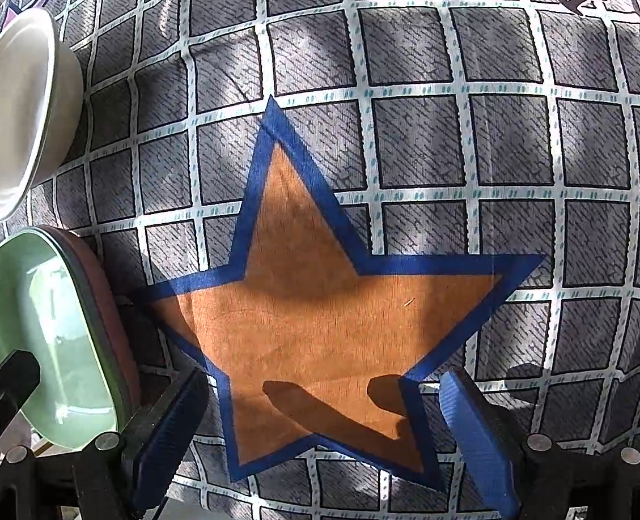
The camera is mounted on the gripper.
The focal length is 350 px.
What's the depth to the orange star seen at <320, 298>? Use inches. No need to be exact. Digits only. 7
